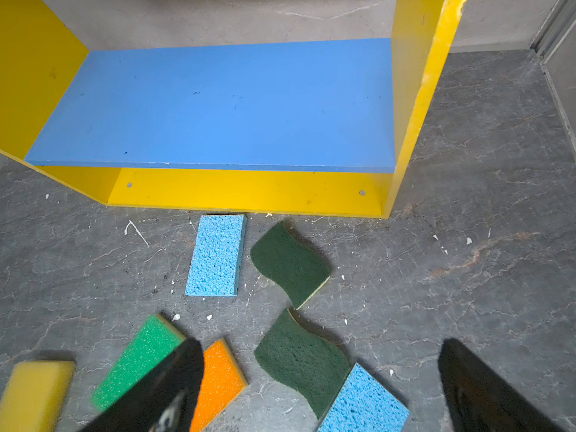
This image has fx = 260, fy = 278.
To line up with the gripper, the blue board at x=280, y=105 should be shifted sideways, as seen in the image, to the right.
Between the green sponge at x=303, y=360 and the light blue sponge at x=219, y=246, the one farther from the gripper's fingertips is the light blue sponge.
